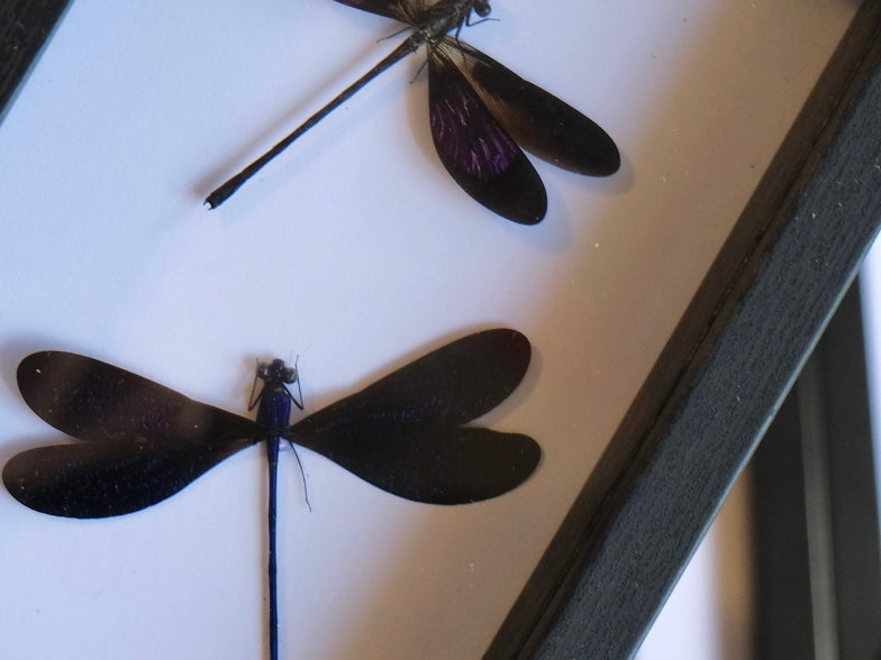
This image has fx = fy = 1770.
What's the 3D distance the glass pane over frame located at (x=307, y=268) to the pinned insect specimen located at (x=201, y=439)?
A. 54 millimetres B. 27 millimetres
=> B
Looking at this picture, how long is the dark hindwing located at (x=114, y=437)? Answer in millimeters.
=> 33 millimetres
